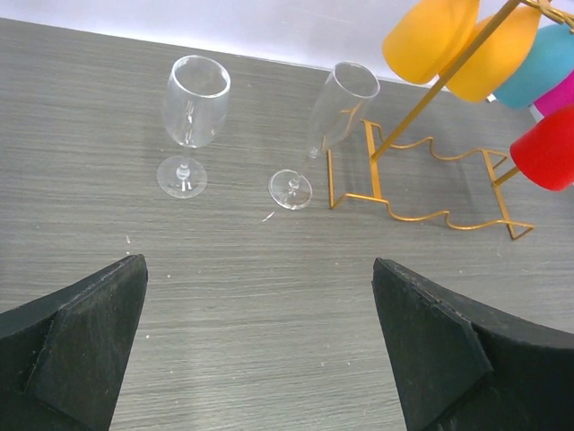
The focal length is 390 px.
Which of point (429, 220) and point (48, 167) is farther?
point (429, 220)

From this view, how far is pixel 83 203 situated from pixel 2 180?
0.319ft

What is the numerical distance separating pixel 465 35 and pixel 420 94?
390 millimetres

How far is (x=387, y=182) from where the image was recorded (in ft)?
2.135

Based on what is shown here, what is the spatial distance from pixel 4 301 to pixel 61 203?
12.6 centimetres

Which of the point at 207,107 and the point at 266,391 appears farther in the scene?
the point at 266,391

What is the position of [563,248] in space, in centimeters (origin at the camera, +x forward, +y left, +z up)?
(71.7, -49.5, -5.9)

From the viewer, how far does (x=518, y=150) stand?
48.9 cm

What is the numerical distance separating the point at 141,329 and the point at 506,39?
526 mm

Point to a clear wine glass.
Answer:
(195, 103)

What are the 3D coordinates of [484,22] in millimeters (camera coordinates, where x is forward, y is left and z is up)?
(437, -218, 212)

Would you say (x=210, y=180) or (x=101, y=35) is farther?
(x=101, y=35)

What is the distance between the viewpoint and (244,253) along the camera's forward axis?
0.500 meters

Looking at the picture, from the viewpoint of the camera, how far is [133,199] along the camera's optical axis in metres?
0.486

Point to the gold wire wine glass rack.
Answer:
(376, 166)

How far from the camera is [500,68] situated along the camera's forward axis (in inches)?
18.74

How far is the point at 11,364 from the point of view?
6.7 centimetres

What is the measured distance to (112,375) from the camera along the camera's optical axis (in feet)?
0.372

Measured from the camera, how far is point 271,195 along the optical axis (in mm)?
560

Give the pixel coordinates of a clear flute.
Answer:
(343, 103)
